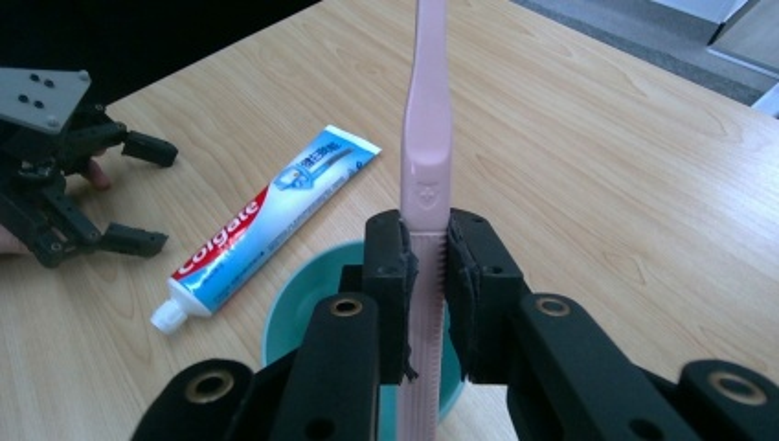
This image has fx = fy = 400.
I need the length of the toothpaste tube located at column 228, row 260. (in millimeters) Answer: 210
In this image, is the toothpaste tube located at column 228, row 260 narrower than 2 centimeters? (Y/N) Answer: N
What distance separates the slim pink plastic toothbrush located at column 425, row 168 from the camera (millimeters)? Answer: 94
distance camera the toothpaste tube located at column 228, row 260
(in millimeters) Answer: 273
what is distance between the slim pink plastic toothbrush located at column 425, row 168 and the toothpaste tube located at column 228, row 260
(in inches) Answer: 8.6
